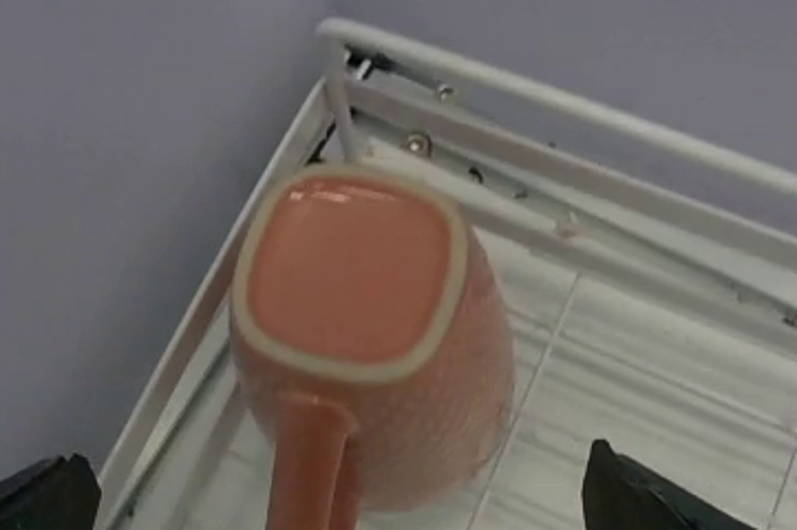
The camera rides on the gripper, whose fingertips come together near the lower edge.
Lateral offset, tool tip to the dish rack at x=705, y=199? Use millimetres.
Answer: right: 137 mm
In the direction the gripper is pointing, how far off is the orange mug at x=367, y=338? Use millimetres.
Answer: 47 mm
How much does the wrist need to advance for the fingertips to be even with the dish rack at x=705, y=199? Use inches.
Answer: 7.5 in
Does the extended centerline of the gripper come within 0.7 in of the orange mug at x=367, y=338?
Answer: yep
